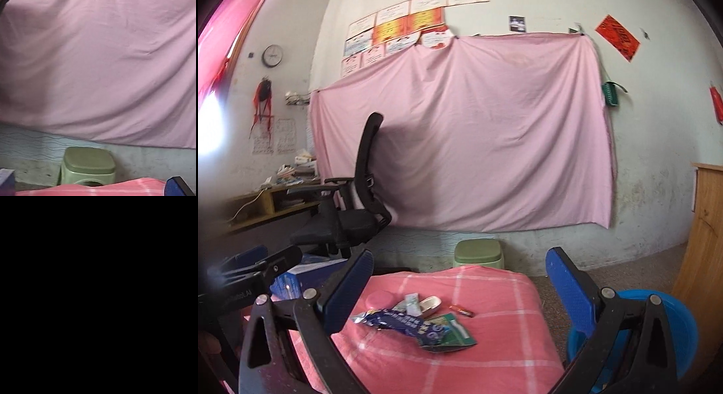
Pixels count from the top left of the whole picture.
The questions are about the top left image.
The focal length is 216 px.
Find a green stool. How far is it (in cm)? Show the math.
Position in the image: (89, 165)
Endpoints: (60, 165), (115, 167)
Span in pixels = √((115 - 60)² + (167 - 165)²) = 55 px
Actual span ≈ 24.1 cm
Distance = focal length × actual span / span in pixels = 216 × 24.1 / 55 = 94.6 cm
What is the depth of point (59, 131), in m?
1.076
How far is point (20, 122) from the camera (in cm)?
106.0
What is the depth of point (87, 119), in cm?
105.4
